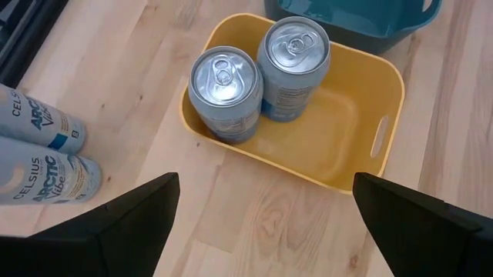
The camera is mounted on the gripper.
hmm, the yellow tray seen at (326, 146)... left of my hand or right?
For alignment with the yellow tray seen at (326, 146), the direction of travel is right.
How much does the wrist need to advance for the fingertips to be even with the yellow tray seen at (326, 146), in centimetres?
Measured along the approach axis, the fingertips are short of the yellow tray seen at (326, 146) by 19.6 centimetres.
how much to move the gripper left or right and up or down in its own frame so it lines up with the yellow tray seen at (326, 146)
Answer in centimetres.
To line the gripper up with the yellow tray seen at (326, 146) in its own frame, it should move 8.6 centimetres to the right and 5.8 centimetres down.
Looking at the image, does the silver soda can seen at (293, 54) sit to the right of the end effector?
Yes
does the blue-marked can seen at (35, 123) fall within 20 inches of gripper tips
Yes
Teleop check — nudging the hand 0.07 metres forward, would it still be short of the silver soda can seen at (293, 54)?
Yes
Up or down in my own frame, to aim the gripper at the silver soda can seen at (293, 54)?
To aim directly at the silver soda can seen at (293, 54), the end effector must shift, in its own frame, up.
